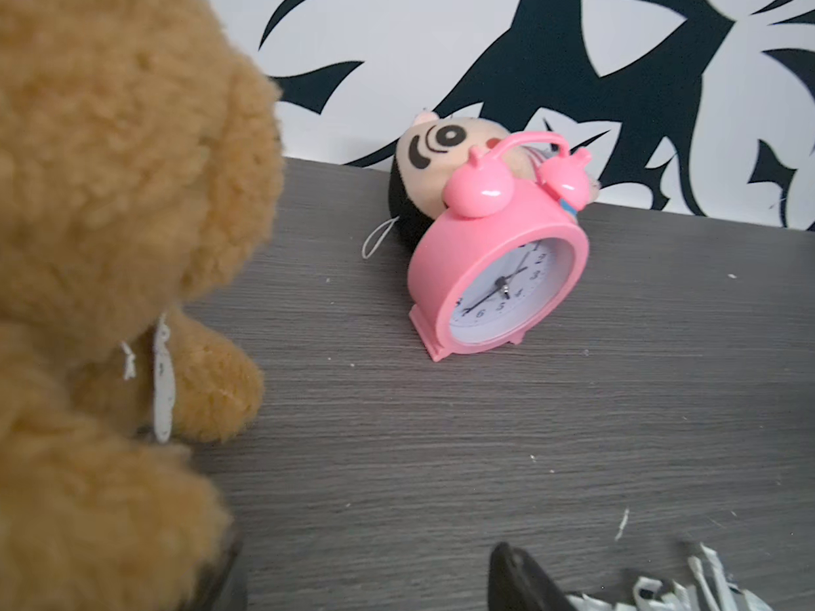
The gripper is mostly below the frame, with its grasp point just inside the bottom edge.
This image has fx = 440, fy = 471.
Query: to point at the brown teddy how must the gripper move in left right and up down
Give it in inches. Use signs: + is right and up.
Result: [-2.0, 3.2]
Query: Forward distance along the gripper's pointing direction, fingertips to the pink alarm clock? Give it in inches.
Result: 6.8
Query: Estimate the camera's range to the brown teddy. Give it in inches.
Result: 2.5
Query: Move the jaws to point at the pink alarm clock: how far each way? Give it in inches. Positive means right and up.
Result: [3.1, 0.3]
